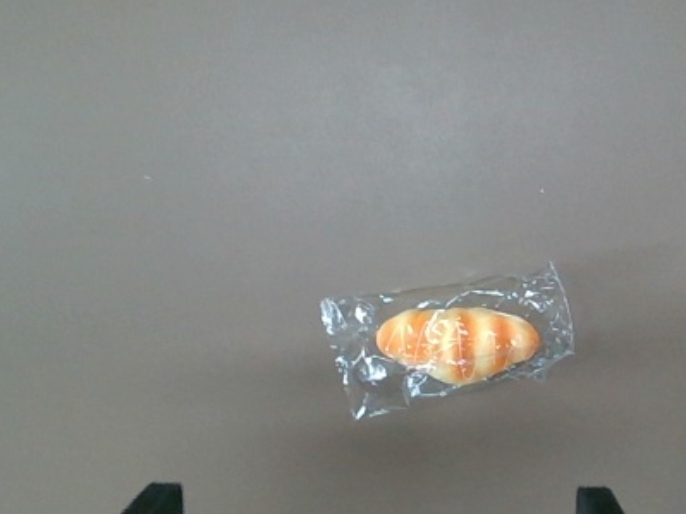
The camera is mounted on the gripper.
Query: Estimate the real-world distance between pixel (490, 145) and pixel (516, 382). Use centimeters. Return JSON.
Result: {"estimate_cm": 20.1}
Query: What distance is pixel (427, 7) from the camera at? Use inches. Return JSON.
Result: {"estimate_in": 21.3}
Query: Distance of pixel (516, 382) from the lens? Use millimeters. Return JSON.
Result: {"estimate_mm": 554}
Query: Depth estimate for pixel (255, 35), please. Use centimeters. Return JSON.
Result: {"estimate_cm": 55.8}
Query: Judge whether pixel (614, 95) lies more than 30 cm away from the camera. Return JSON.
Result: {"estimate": true}
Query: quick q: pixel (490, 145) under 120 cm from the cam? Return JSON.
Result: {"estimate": true}
